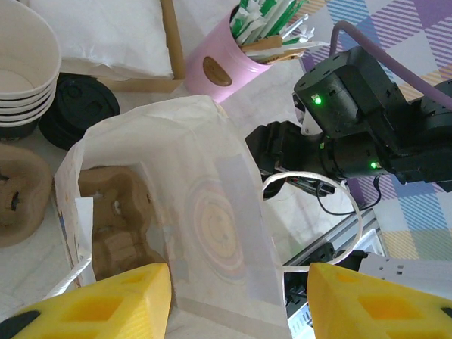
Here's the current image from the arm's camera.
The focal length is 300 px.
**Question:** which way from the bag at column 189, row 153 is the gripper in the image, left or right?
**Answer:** Right.

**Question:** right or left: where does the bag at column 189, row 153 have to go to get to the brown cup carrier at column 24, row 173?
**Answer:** Left.

